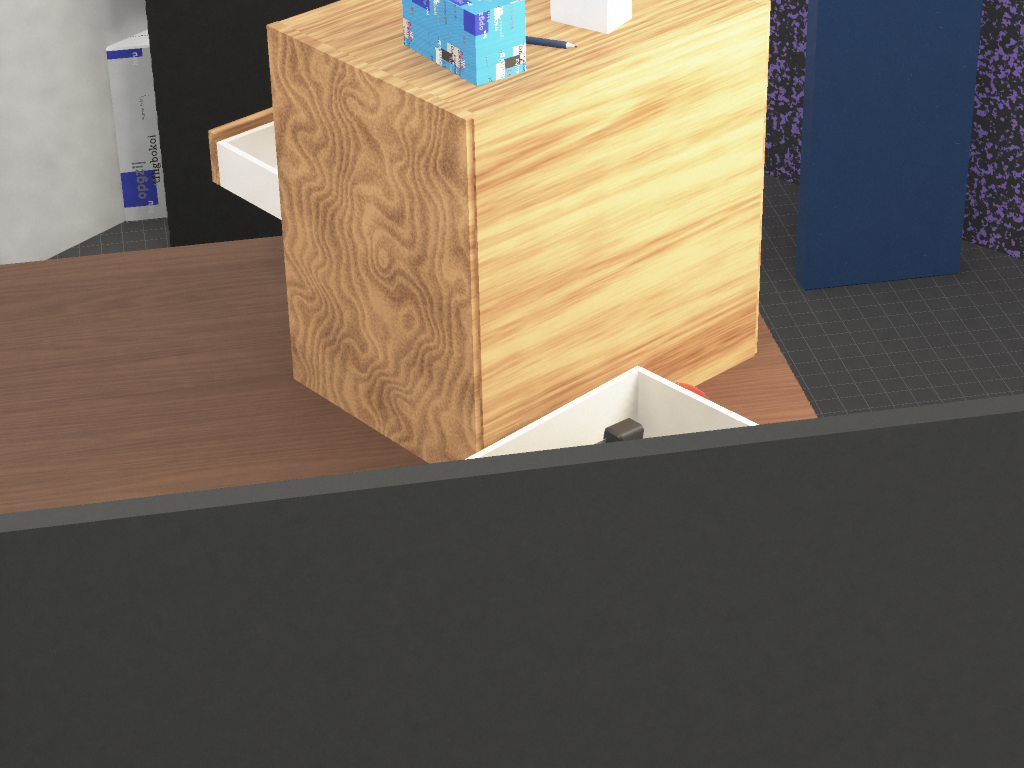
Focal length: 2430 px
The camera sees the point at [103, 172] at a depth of 5.01 m.
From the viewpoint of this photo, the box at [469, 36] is 2.35 m away.
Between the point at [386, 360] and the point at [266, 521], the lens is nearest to the point at [266, 521].
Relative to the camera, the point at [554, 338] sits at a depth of 2.51 m.
